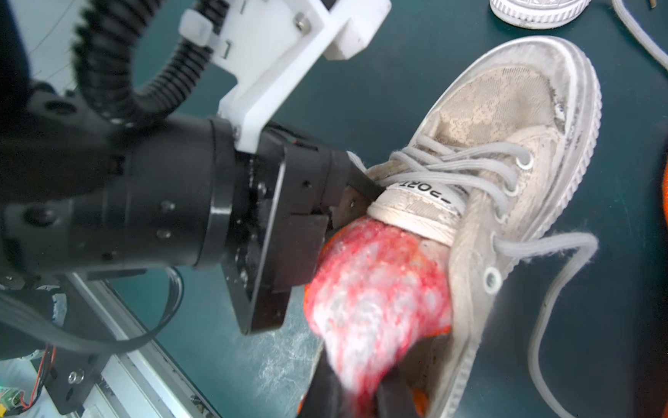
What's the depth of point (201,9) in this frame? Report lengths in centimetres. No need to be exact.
approximately 8 cm

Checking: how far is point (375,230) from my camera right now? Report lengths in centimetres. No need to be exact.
approximately 11 cm

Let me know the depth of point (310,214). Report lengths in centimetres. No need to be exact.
approximately 9 cm

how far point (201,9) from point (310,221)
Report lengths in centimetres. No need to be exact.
approximately 7 cm

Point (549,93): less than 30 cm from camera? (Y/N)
Y

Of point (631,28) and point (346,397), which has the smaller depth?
point (346,397)

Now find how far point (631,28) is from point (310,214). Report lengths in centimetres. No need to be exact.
approximately 30 cm

